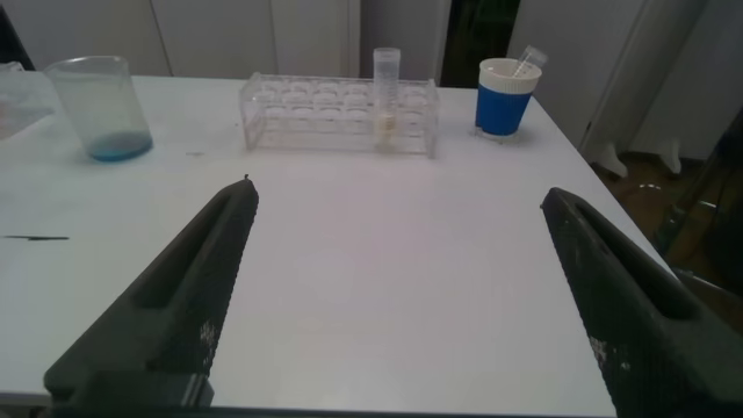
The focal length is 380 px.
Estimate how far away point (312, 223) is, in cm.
37.7
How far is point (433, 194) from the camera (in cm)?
41.8
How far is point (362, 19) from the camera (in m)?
1.232
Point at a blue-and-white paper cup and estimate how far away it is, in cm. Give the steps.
Pixel: (504, 91)
Opposite edges: (505, 135), (511, 59)
Size in pixels = sqrt((511 - 505)^2 + (135 - 59)^2) = 76 px
Real size: about 10.3 cm
Distance = focal length * real size / size in pixels = 380 * 10.3 / 76 = 51.5 cm
